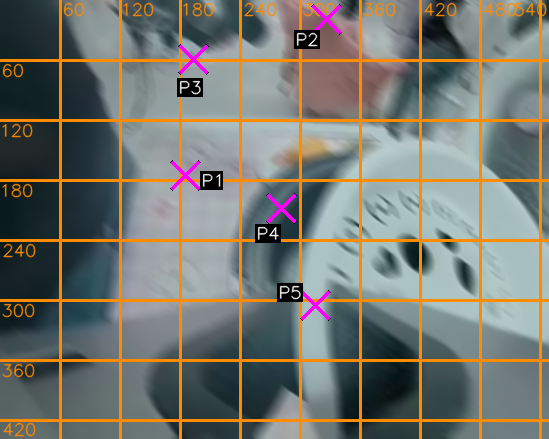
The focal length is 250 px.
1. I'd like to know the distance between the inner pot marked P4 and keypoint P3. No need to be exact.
Roughly 232 cm in a straight line.
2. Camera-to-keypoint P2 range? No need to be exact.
81 cm from the camera.
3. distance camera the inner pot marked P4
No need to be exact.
25 cm from the camera.
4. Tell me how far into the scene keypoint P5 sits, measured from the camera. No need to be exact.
Its depth is about 11 cm.
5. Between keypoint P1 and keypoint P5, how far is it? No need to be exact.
My estimate is 47 cm.
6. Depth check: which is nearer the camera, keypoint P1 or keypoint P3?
The nearer one is keypoint P1.
